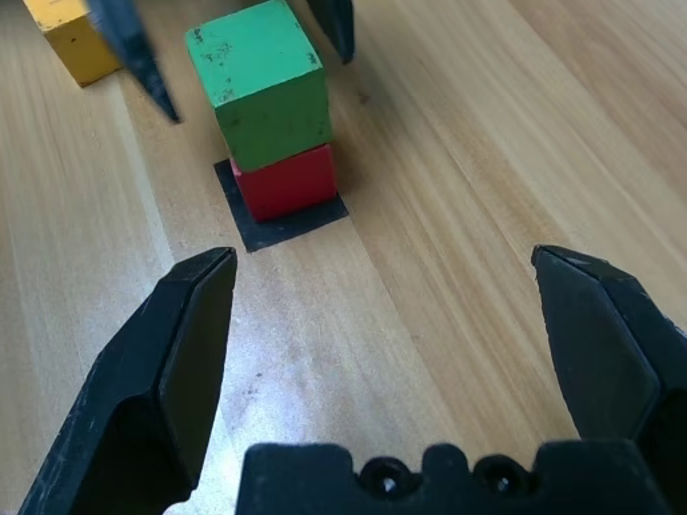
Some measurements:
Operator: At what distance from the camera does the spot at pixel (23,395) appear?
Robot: around 20.7 cm
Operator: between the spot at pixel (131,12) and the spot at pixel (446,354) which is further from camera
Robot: the spot at pixel (446,354)
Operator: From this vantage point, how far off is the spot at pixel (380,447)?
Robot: around 19.3 cm
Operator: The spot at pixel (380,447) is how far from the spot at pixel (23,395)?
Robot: around 14.3 cm
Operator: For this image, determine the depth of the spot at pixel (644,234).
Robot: around 22.8 cm
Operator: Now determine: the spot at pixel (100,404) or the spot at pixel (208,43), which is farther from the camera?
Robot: the spot at pixel (208,43)
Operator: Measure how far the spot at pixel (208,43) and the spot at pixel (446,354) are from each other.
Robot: around 14.6 cm
